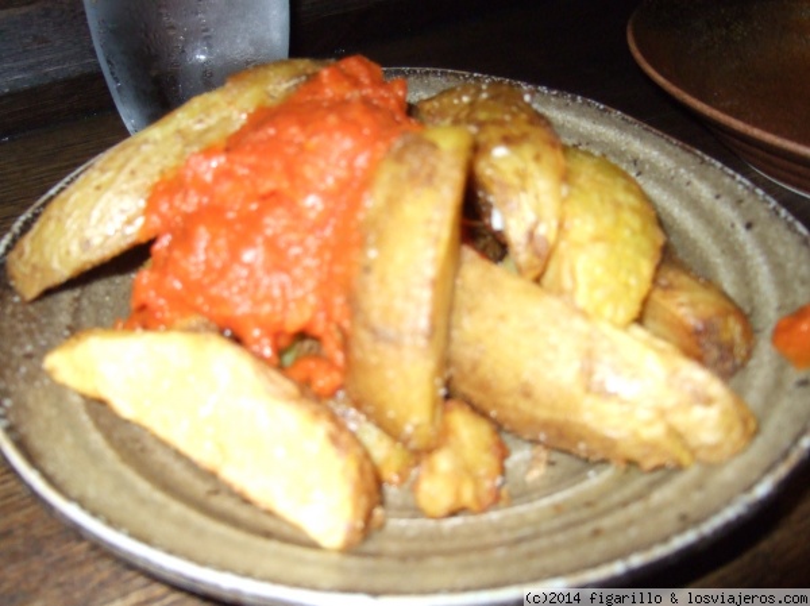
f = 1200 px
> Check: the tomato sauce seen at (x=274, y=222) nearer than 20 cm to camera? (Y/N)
N
